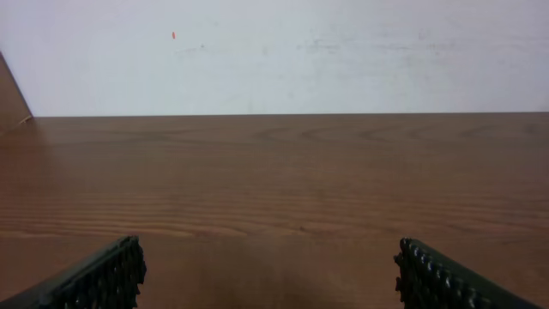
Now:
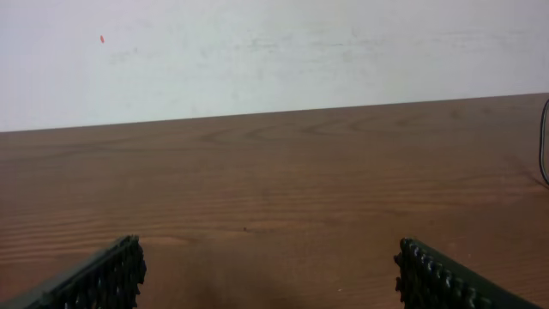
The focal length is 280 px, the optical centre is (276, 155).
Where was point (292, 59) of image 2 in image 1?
[352, 61]
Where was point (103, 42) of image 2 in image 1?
[174, 38]
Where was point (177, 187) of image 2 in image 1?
[235, 180]
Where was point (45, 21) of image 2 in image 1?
[128, 19]
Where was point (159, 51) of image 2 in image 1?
[224, 49]
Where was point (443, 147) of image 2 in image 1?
[516, 163]
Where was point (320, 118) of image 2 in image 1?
[377, 122]
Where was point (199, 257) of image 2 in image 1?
[257, 251]
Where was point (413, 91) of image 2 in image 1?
[481, 100]
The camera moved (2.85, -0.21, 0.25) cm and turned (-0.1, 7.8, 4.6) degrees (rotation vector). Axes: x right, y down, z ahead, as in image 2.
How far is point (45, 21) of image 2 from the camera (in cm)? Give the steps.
Same point in image 1: (128, 19)
Lens distortion: small
With the camera's turn undone = (128, 19) rotated by (0.1, -7.8, -4.6) degrees = (63, 21)
Disparity in x = 63 - 45 = 18 px
Pixels from centre = 63 - 276 = -213 px
Depth = (focal length * move right - pixels from centre * move ahead) / disparity = (280 * 2.85 - (-213) * 0.25) / 18 = (798 - (-53.25)) / 18 = 851.25 / 18 = 47.3 cm
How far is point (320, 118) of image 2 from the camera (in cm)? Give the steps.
Same point in image 1: (377, 122)
Lens distortion: small
With the camera's turn undone = (377, 122) rotated by (0.1, -7.8, -4.6) degrees = (333, 117)
Disparity in x = 333 - 320 = 13 px
Pixels from centre = 333 - 276 = 57 px
Depth = (focal length * move right - pixels from centre * move ahead) / disparity = (280 * 2.85 - 57 * 0.25) / 13 = (798 - 14.25) / 13 = 783.75 / 13 = 60.3 cm
